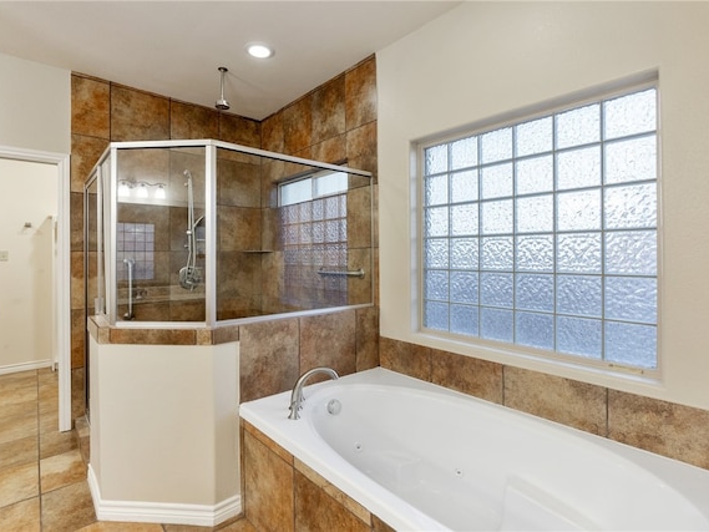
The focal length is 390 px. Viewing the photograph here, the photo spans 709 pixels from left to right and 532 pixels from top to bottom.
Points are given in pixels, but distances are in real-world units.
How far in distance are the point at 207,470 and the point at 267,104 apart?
279 centimetres

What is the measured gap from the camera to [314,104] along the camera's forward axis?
303 cm

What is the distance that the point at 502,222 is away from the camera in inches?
80.7

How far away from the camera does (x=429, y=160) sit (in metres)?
2.39

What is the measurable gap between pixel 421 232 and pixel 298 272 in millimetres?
845

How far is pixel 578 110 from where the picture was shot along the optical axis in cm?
176

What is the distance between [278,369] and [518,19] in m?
2.09

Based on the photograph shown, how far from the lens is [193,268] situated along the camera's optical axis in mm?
2073

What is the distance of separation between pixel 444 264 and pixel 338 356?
0.85 metres

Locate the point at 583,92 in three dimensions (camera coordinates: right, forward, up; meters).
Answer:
(0.97, 1.68, 0.74)

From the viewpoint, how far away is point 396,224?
8.02 feet

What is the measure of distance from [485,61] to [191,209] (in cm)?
174

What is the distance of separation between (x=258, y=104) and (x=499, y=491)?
321 centimetres

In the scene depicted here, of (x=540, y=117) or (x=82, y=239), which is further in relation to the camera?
(x=82, y=239)

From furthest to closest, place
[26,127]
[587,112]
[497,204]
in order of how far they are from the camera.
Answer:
[26,127] > [497,204] > [587,112]

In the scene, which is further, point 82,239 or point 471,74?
point 82,239

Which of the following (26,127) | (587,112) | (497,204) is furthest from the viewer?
(26,127)

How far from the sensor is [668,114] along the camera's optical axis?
1.44 metres

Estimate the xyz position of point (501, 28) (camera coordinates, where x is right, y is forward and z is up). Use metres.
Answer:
(0.71, 1.90, 1.16)

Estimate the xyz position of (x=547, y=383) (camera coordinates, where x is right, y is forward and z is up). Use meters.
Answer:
(0.87, 1.78, -0.53)

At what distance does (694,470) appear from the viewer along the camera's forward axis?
4.56 feet

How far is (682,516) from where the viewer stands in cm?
122
